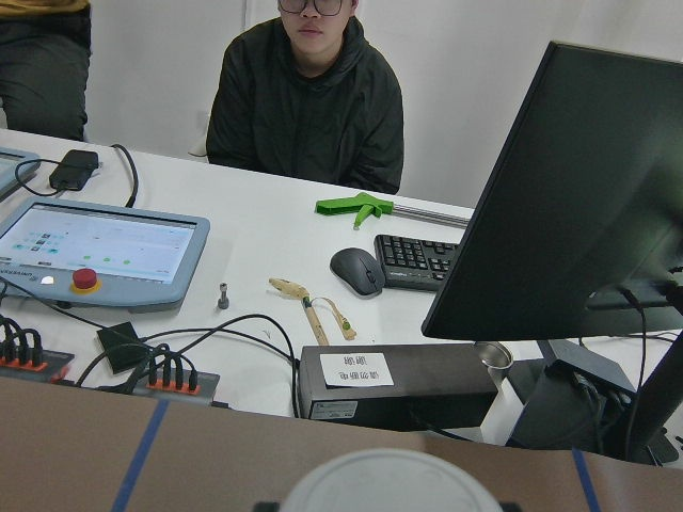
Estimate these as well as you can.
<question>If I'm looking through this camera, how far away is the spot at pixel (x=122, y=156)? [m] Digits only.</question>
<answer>1.022</answer>
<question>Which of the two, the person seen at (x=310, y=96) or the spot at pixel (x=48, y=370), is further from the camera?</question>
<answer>person seen at (x=310, y=96)</answer>
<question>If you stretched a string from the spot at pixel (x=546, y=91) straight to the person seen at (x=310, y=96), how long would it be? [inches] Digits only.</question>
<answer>30.3</answer>
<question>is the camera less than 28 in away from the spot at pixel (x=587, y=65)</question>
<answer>yep</answer>
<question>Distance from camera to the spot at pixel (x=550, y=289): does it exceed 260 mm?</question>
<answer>yep</answer>
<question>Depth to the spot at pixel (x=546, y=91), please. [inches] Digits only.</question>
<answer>14.4</answer>
